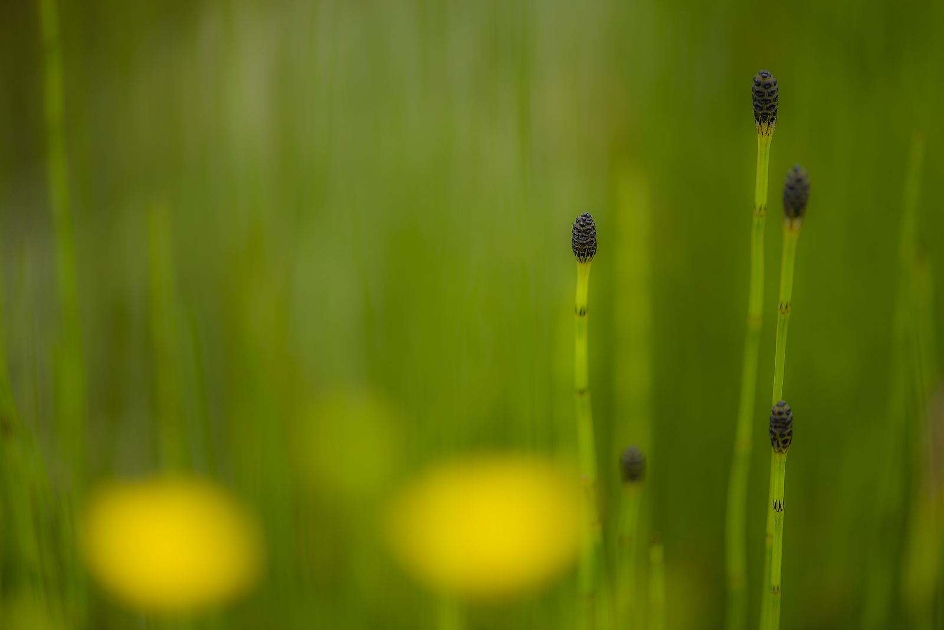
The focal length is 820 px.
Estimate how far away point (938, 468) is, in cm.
22.5
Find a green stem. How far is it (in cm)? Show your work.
Pixel: (784, 304)
Opposite edges: (775, 402), (792, 219)
Apparent span = √((792 − 775)² + (402 − 219)²) = 184 px
Physical span ≈ 3.6 cm
Distance from the camera = focal length × physical span ÷ apparent span = 820 × 3.6 ÷ 184 = 16.0 cm
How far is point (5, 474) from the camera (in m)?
0.209
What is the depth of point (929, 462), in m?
0.223
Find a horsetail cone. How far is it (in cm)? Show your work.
Pixel: (764, 101)
Opposite edges: (764, 70), (766, 134)
Apparent span = √((766 − 764)² + (134 − 70)²) = 64 px
Physical span ≈ 1.2 cm
Distance from the camera = focal length × physical span ÷ apparent span = 820 × 1.2 ÷ 64 = 15.4 cm
